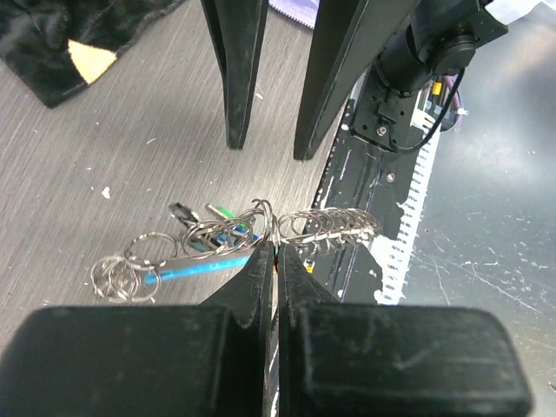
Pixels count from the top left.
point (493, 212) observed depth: 17.1 in
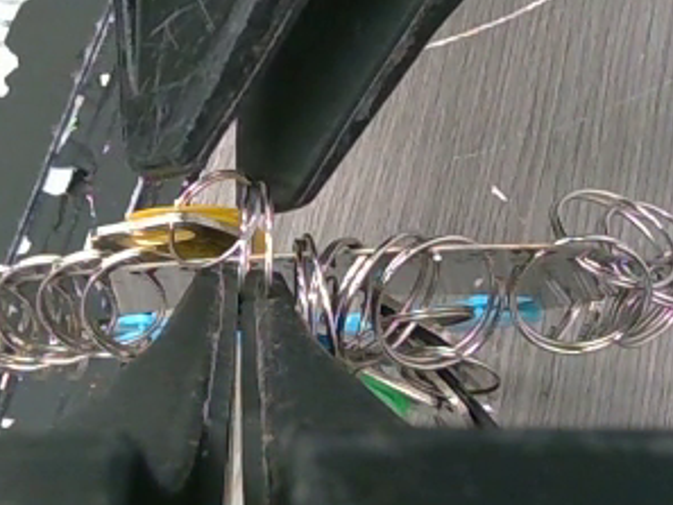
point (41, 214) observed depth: 14.0 in
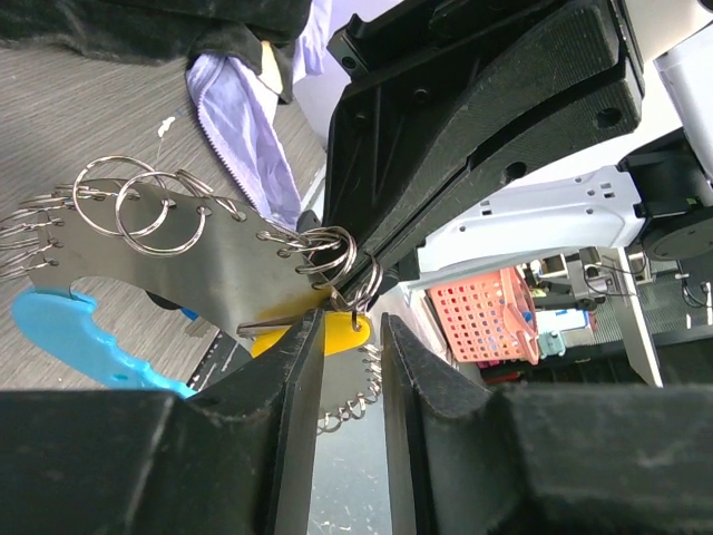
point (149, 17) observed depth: 13.9 in
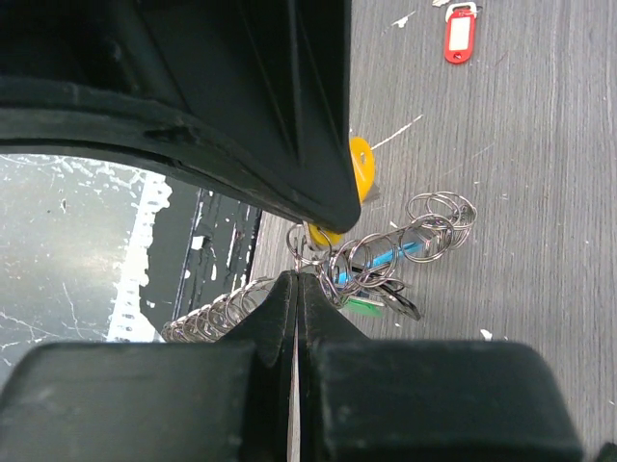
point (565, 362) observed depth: 10.1 in
